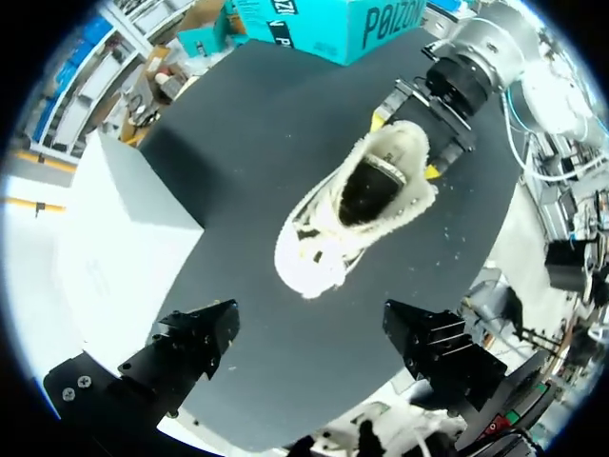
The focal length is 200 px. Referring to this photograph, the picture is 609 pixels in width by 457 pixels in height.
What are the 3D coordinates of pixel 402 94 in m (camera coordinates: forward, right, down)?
(0.199, 0.117, -0.187)

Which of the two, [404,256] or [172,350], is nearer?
[172,350]

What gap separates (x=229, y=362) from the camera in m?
0.260

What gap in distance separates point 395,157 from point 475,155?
19.1 cm

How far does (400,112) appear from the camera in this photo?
265 millimetres

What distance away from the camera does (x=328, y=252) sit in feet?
0.632

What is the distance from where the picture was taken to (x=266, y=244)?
26.5 cm

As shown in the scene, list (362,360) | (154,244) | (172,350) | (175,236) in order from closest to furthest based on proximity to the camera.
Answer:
(172,350) < (154,244) < (175,236) < (362,360)

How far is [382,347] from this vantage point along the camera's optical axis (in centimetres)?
25.1

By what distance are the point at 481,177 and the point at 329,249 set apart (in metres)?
0.311

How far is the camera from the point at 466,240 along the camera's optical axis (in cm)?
25.1

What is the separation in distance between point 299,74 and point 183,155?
9.99 inches

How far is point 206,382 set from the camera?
260mm

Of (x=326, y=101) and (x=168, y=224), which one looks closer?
(x=168, y=224)

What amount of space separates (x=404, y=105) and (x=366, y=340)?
38.2 centimetres

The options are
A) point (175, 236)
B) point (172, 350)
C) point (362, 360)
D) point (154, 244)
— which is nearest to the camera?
point (172, 350)

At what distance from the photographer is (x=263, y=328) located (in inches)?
10.24

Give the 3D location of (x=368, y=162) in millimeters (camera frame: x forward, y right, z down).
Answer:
(192, 57, -75)

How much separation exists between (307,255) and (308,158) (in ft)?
0.477

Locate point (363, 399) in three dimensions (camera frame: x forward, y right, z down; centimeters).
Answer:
(24.8, 8.3, 27.5)

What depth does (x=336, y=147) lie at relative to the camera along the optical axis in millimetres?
267

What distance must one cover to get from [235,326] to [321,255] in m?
0.117
